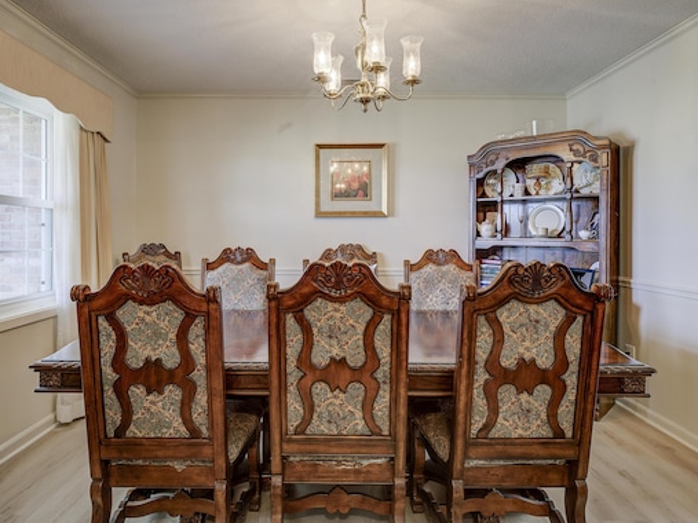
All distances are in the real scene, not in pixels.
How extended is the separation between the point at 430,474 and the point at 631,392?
3.15 feet

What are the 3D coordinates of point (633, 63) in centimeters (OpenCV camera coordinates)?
(197, -137, 310)

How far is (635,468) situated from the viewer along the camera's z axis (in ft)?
7.74

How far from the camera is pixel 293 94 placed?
3744 mm

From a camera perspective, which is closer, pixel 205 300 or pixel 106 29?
pixel 205 300

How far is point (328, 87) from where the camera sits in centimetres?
206

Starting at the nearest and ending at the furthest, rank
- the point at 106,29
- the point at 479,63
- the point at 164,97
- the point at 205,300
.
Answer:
the point at 205,300 < the point at 106,29 < the point at 479,63 < the point at 164,97

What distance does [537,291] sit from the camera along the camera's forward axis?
56.1 inches

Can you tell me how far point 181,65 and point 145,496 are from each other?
2789 millimetres

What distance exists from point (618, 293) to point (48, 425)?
13.0ft

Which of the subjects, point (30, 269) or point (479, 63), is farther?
point (479, 63)

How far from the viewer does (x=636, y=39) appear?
9.30 ft

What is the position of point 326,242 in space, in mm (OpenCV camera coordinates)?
(-204, -167, 3867)

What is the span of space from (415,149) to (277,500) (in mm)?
3089

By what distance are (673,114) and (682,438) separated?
1.95 m

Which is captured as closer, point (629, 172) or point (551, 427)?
point (551, 427)

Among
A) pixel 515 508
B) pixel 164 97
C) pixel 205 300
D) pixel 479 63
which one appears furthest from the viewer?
pixel 164 97

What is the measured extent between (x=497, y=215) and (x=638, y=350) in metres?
1.39

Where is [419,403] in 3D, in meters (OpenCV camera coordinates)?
(0.33, 0.69, 2.11)

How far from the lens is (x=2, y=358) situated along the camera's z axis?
7.35 feet

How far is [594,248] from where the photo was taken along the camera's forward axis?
10.4 ft

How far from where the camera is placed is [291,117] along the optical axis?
379 cm

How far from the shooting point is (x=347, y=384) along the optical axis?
1.47 m
